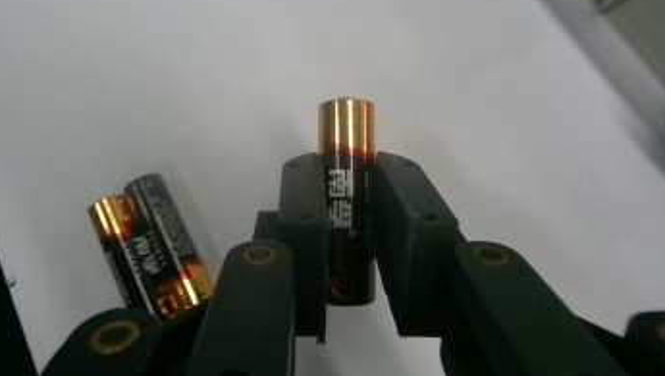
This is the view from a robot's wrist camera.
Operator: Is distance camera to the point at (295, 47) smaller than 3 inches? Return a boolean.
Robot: false
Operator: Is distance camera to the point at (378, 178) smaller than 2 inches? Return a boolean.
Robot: false
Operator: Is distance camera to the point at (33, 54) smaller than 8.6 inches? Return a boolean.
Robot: true
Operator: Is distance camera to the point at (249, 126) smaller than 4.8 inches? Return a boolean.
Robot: false
